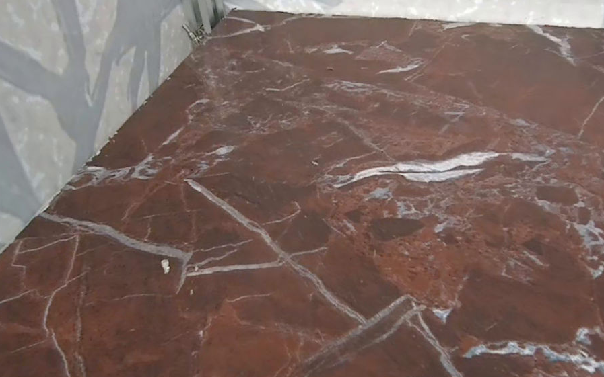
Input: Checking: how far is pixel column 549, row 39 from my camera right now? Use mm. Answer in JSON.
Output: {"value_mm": 359}
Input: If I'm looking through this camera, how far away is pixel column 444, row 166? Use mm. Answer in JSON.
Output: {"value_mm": 269}
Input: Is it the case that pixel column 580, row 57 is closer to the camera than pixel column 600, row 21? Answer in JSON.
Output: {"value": true}
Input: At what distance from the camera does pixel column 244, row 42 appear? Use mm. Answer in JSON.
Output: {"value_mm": 404}
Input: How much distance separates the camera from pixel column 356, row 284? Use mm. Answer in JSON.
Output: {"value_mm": 218}
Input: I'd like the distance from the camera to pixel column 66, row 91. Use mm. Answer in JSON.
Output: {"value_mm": 359}
